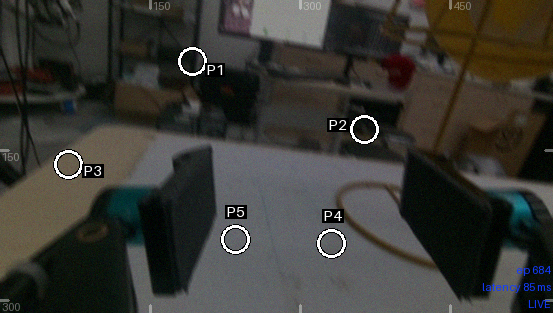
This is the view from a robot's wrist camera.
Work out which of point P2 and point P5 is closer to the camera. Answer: point P5
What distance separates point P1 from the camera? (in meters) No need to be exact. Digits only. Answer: 2.9
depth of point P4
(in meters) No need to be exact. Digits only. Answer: 0.3
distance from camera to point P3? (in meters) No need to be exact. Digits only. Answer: 0.3
